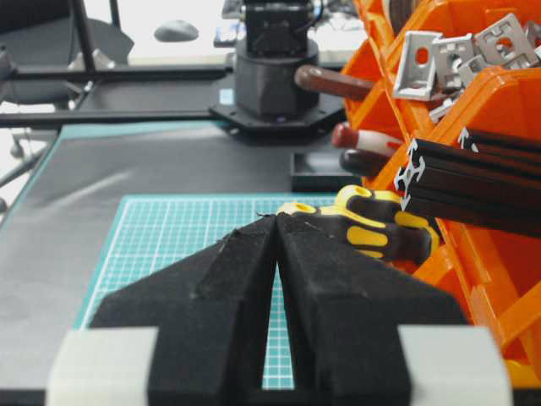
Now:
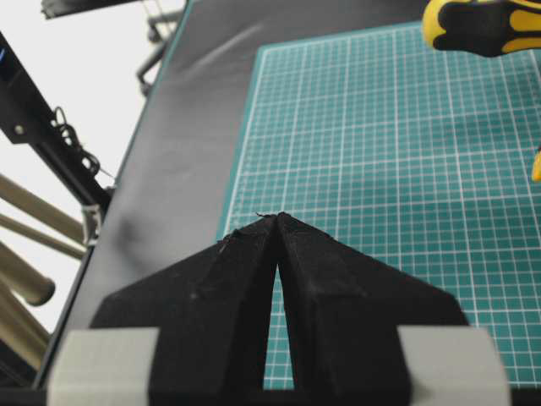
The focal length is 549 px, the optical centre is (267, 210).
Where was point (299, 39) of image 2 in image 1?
[164, 194]
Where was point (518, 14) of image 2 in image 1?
[355, 230]
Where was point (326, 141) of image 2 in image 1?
hidden
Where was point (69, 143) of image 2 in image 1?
out of view
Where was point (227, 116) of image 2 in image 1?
[80, 262]
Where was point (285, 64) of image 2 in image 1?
[147, 217]
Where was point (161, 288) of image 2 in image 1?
on the gripper
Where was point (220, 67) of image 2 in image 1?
[80, 210]
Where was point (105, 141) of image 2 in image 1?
out of view
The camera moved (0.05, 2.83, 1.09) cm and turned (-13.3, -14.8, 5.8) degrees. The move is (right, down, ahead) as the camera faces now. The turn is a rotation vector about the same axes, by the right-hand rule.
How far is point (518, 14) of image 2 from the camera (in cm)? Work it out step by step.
Match in image 1: (355, 230)
Lens distortion: small
With the camera's turn undone = (355, 230) rotated by (13.3, 14.8, -5.8) degrees = (509, 79)
Shift in y = 79 - 14 = 65 px
Pixels from centre = 79 - 210 = -131 px
Depth = (focal length * move down - pixels from centre * move ahead) / shift = (549 * 2.83 - (-131) * 1.09) / 65 = (1553.67 - (-142.79)) / 65 = 1696.46 / 65 = 26.1 cm
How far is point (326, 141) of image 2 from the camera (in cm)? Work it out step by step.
Match in image 1: hidden, so can't triangulate
Depth by eye ≈ 49.7 cm
